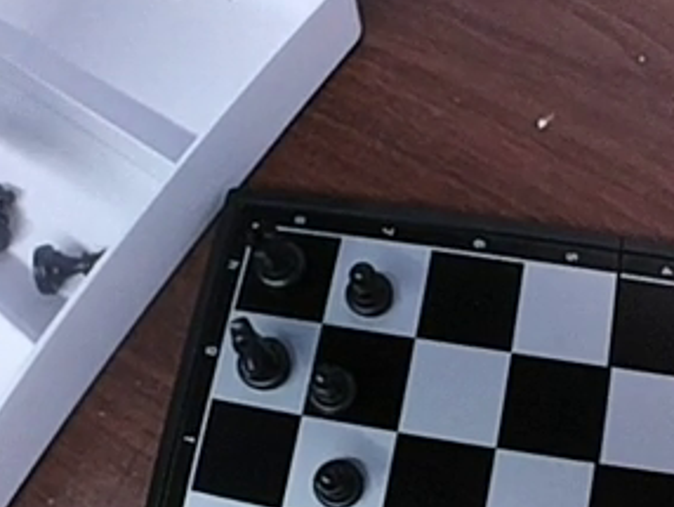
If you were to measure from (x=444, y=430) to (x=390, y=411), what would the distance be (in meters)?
0.02

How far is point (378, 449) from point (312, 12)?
158mm

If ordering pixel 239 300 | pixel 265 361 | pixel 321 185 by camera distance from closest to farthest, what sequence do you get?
1. pixel 265 361
2. pixel 239 300
3. pixel 321 185

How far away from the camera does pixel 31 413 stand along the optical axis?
0.26m

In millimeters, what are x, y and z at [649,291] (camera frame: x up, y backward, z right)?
(-12, -252, 103)

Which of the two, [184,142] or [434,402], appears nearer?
[434,402]

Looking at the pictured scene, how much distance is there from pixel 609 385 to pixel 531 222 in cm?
7.0

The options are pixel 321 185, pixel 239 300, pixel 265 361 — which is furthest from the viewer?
pixel 321 185

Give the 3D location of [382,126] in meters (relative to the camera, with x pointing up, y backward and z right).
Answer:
(0.050, -0.311, 0.018)

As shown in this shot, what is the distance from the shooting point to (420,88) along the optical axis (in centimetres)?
31.5

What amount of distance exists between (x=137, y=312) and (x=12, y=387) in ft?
0.19

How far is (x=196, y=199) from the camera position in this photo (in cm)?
28.9

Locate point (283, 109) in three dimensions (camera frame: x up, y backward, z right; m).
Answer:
(0.056, -0.307, -0.021)

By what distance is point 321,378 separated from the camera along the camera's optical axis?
23.7 centimetres

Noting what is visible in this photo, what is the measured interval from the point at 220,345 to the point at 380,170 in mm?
91

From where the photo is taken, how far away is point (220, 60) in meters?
0.33

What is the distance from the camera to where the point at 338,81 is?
32.3cm

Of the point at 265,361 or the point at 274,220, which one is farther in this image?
the point at 274,220

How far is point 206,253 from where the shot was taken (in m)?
0.30

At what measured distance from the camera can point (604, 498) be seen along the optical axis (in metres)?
0.23

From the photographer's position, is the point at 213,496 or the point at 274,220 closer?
the point at 213,496

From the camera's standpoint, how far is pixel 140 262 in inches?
10.99
